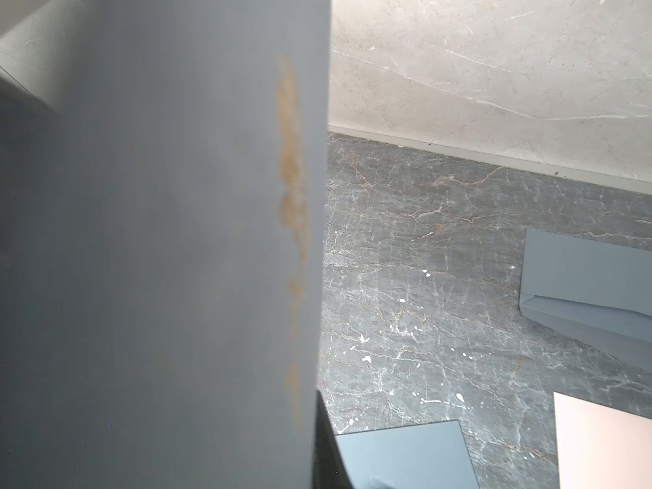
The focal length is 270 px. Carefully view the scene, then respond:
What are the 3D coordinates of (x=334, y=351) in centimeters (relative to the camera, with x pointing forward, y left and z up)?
(37.9, -1.0, -13.8)

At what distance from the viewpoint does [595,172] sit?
0.438m

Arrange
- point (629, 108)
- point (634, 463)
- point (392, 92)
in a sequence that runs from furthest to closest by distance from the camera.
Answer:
point (392, 92), point (629, 108), point (634, 463)

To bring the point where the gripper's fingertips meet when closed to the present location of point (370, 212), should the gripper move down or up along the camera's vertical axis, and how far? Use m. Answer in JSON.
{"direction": "up", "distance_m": 0.102}

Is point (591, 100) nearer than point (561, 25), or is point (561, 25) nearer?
point (561, 25)

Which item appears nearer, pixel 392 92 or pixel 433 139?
pixel 392 92

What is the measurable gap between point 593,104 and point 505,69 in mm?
114

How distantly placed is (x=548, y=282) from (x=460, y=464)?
234 mm

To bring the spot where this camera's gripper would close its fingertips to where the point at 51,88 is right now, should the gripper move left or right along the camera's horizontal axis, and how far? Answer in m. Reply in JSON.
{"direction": "left", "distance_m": 0.070}

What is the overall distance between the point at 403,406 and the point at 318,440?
0.315 meters

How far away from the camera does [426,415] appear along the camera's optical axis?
330mm

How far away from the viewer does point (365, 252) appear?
437 mm

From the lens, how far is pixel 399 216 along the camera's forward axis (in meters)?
0.454

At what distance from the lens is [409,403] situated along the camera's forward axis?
13.30 inches

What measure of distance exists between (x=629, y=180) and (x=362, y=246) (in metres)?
0.382

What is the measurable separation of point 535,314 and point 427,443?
0.648 feet

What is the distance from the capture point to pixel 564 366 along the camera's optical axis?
0.328 meters

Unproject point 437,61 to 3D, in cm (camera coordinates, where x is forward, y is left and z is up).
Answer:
(41.3, -16.2, 25.0)

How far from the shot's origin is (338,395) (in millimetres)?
355

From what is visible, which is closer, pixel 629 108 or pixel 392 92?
pixel 629 108

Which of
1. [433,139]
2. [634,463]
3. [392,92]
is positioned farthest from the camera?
[433,139]

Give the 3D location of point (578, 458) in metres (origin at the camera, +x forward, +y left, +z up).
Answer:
(0.293, -0.253, -0.201)

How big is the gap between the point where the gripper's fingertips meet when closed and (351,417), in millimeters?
291

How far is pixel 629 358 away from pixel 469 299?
0.525 ft

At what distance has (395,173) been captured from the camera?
1.623ft

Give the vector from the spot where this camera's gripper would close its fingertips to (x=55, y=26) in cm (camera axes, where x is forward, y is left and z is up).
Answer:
(-2.4, 6.9, 10.7)

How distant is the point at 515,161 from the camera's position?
18.09 inches
